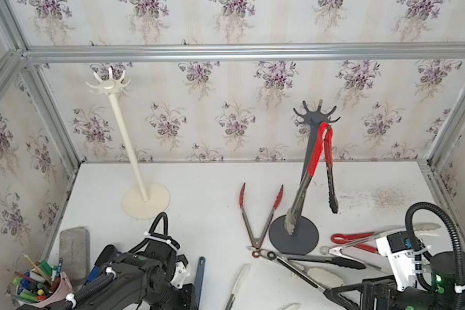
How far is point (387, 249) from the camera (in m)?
0.617
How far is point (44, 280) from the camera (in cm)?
86.2
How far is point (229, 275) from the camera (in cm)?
96.7
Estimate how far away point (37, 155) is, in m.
1.063
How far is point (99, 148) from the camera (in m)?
1.228
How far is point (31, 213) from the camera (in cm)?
100.0
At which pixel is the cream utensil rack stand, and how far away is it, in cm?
(142, 200), 112.1 cm
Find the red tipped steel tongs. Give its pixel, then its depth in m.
(256, 241), 1.025 m
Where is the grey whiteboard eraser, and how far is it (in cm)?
(73, 243), 99.6 cm
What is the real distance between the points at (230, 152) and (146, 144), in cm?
26.9
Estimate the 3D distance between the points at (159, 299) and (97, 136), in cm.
67.6
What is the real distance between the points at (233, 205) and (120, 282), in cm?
57.2
